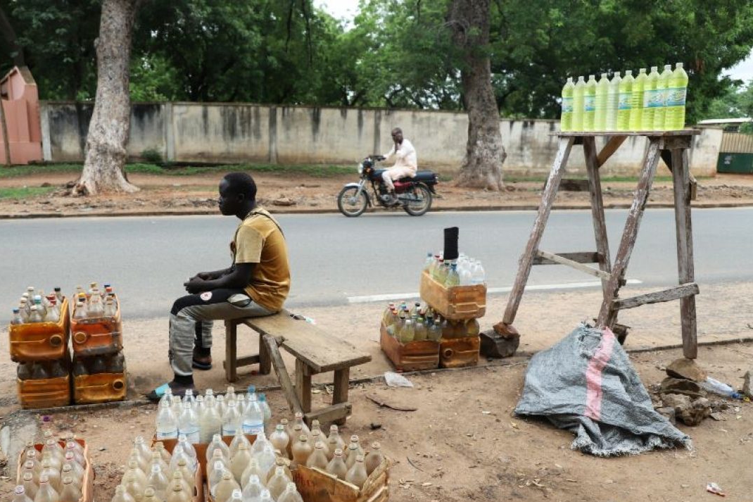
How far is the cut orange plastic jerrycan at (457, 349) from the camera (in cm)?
574.2
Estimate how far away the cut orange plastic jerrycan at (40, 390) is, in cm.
483.2
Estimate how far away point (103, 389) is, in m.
4.922
